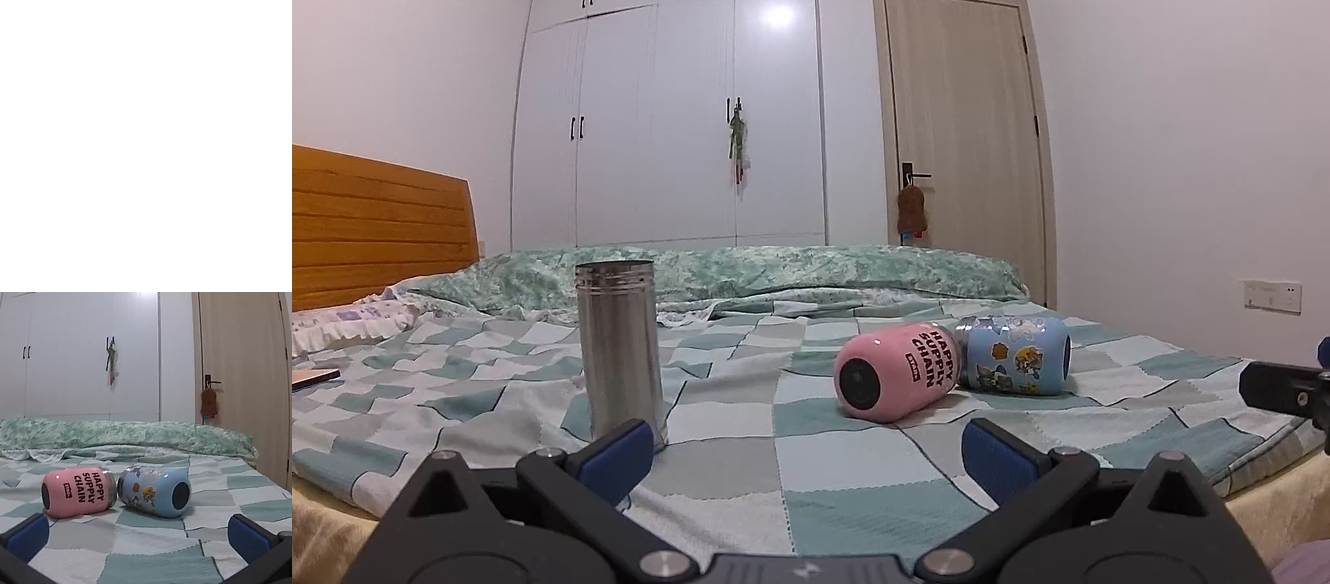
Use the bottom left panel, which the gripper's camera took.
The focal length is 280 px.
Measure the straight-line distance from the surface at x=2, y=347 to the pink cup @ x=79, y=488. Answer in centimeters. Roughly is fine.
264

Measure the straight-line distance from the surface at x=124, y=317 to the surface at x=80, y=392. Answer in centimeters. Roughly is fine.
79

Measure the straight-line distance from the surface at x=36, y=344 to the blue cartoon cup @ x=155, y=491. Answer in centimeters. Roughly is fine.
246

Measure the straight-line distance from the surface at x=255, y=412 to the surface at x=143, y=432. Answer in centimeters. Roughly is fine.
143

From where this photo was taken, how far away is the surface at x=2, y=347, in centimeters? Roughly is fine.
245

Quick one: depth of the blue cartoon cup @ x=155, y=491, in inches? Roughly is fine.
16

